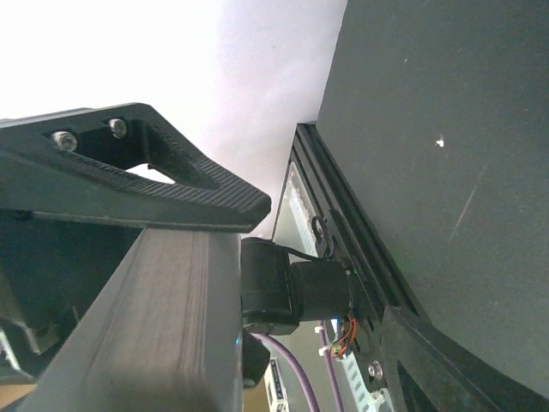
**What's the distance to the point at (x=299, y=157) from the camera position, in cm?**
Approximately 56.2 cm.

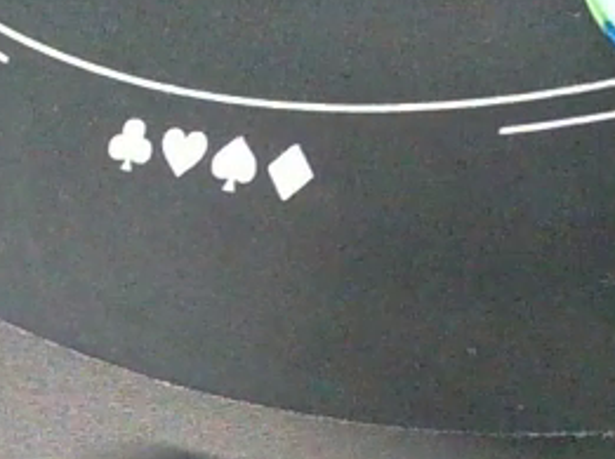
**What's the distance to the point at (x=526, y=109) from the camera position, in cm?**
Approximately 14.2 cm.

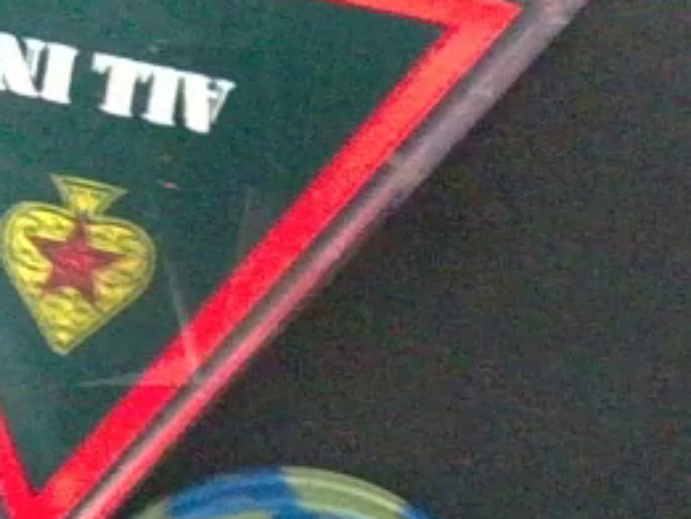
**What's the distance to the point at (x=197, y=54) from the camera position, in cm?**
Approximately 8.2 cm.

